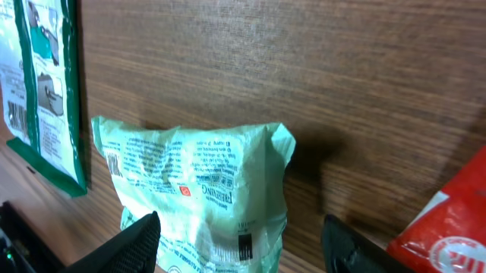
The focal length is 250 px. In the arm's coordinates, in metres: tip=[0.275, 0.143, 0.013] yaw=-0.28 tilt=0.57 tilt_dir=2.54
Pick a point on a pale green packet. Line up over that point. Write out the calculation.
Pale green packet: pixel (201, 175)
Where the gripper would land: (240, 226)
Error right in the image: about -0.015 m
Error up in the image: about 0.020 m
Image right, in the arm's axes = (cos(yaw), sin(yaw)) = (cos(-0.28), sin(-0.28)) = (0.961, -0.276)
Image up, in the arm's axes = (-sin(yaw), cos(yaw)) = (0.276, 0.961)
Move = error right * image right + error up * image up = -0.015 * (0.961, -0.276) + 0.020 * (0.276, 0.961) = (-0.009, 0.023) m
New position = tip + move = (0.275, 0.143) + (-0.009, 0.023) = (0.266, 0.166) m
Length of the move = sqrt((-0.009)^2 + 0.023^2) = 0.025 m
Lined up to begin with (within 0.02 m)? 0.025 >= 0.02, so no
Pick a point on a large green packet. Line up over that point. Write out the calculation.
Large green packet: pixel (38, 21)
Where the gripper would land: (240, 226)
Error right in the image: about -0.187 m
Error up in the image: about 0.094 m
Image right, in the arm's axes = (cos(yaw), sin(yaw)) = (cos(-0.28), sin(-0.28)) = (0.961, -0.276)
Image up, in the arm's axes = (-sin(yaw), cos(yaw)) = (0.276, 0.961)
Move = error right * image right + error up * image up = -0.187 * (0.961, -0.276) + 0.094 * (0.276, 0.961) = (-0.154, 0.142) m
New position = tip + move = (0.275, 0.143) + (-0.154, 0.142) = (0.121, 0.285) m
Length of the move = sqrt((-0.154)^2 + 0.142^2) = 0.209 m
Lined up to begin with (within 0.02 m)? 0.209 >= 0.02, so no
